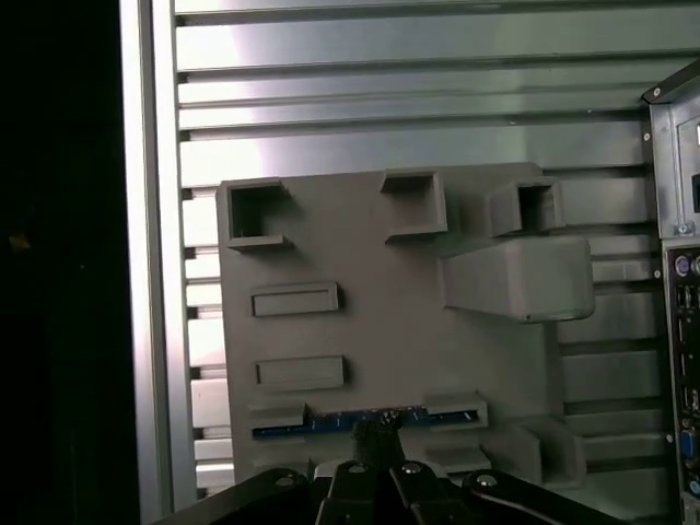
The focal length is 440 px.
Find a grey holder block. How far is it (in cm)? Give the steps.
Location: (536, 279)
Opposite edges: (514, 240), (520, 322)
Span in the image = sqrt((520 - 514)^2 + (322 - 240)^2) = 82 px
Actual span: about 2.8 cm
Depth = focal length * actual span / span in the image = 440 * 2.8 / 82 = 15.0 cm
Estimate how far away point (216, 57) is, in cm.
29.2
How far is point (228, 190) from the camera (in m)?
0.245
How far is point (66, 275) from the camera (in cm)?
106.2
